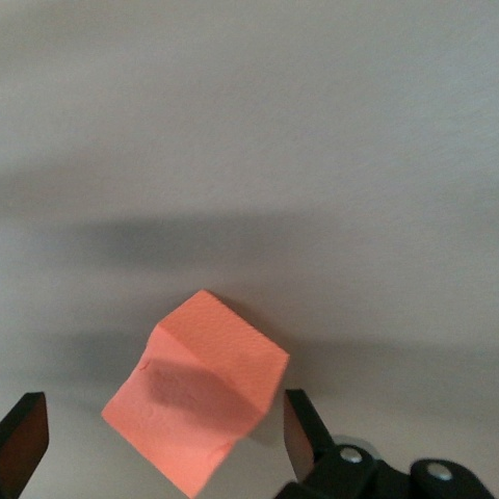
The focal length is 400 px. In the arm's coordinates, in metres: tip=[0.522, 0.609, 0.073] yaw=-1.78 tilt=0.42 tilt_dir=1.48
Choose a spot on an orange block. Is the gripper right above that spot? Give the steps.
Orange block: pixel (197, 399)
Spot straight below the gripper: (188, 374)
Gap right in the image ≈ 0.004 m
Gap up in the image ≈ -0.011 m
Image right, in the arm's axes = (cos(yaw), sin(yaw)) = (cos(-1.78), sin(-1.78)) = (-0.208, -0.978)
Image up, in the arm's axes = (-sin(yaw), cos(yaw)) = (0.978, -0.208)
Move = gap right × image right + gap up × image up = 0.004 × (-0.208, -0.978) + (-0.011) × (0.978, -0.208) = (-0.012, -0.002) m
Target = tip + move = (0.522, 0.609) + (-0.012, -0.002) = (0.510, 0.607) m
Distance to move = √((-0.012)² + (-0.002)²) = 0.012 m
Lined up (within 0.02 m)? 0.012 < 0.02, so yes
